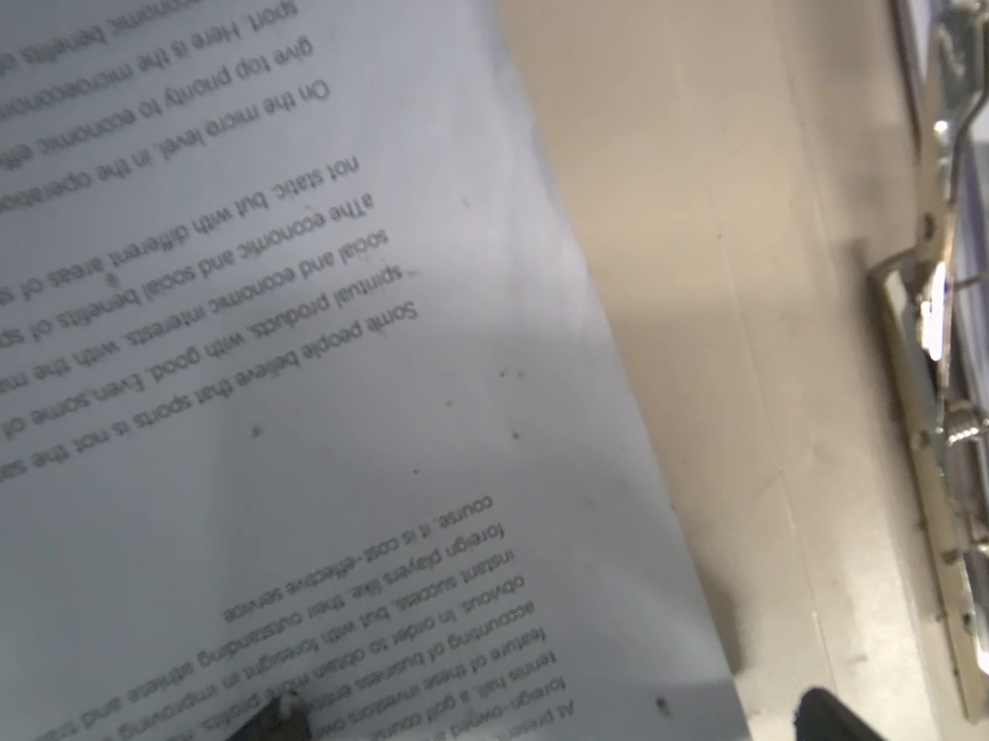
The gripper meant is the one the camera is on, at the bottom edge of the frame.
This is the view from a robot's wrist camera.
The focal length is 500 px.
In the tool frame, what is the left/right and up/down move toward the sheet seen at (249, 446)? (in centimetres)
left: 5.4 centimetres, then up: 4.6 centimetres

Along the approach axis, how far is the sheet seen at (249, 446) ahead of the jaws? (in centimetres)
about 1.9 centimetres

